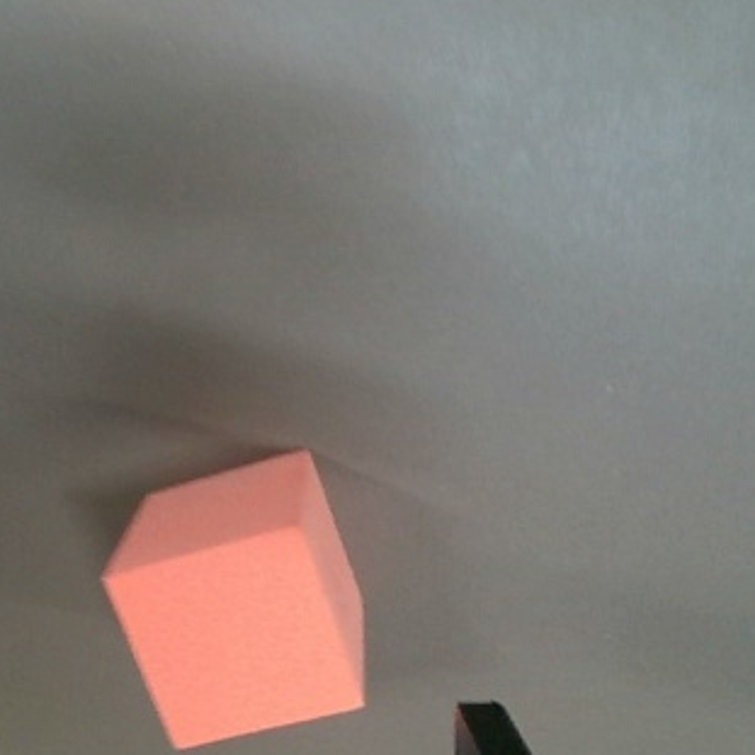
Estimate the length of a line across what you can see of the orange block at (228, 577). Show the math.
Physical span: about 8.3 cm
Endpoints: (198, 479), (275, 727)
Span in pixels = sqrt((275 - 198)^2 + (727 - 479)^2) = 260 px
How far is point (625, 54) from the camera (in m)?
0.271
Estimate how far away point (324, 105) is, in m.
0.285
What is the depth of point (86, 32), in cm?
28.9
